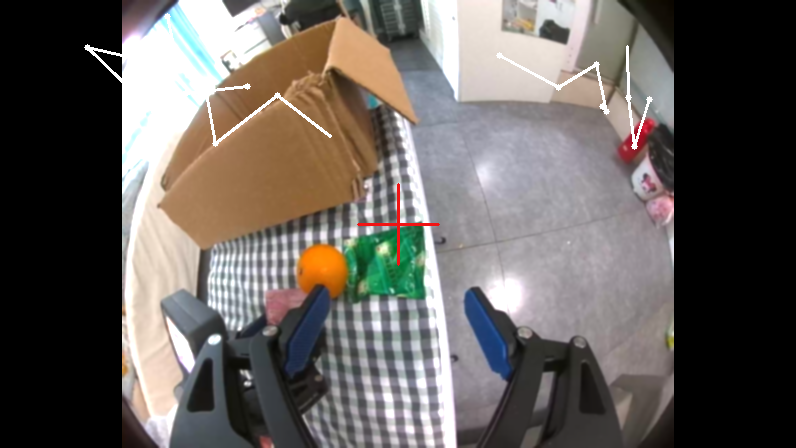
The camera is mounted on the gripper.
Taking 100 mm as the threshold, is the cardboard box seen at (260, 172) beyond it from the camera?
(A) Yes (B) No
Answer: (A) Yes
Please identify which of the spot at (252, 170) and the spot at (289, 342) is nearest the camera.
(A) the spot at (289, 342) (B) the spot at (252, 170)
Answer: (A) the spot at (289, 342)
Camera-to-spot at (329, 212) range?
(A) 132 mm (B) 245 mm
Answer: (B) 245 mm
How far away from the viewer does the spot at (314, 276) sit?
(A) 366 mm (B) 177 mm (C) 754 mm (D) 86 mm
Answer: (B) 177 mm
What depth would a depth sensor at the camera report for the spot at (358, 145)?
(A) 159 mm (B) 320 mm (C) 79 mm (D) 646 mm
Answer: (A) 159 mm
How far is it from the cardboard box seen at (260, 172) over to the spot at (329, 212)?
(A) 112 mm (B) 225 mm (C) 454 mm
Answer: (A) 112 mm
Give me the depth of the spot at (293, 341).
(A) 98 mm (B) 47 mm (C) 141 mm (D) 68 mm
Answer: (D) 68 mm
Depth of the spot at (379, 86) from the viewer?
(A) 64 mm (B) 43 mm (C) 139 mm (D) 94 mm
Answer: (C) 139 mm
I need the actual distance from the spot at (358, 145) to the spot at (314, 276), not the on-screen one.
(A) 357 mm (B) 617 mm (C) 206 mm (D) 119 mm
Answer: (D) 119 mm
